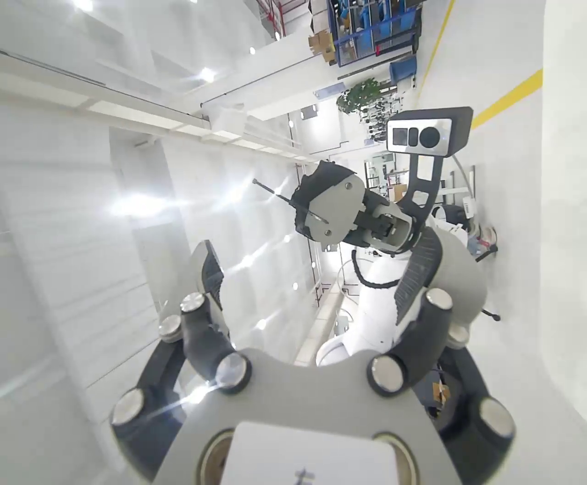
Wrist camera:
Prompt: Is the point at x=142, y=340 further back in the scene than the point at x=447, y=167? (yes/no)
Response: yes

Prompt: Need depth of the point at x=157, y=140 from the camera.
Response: 4.15m from the camera.

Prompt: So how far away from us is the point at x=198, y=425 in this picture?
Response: 0.05m from the camera.

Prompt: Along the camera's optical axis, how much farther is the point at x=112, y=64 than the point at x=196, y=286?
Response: 3.10m.

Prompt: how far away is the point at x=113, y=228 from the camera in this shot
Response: Around 3.55m.

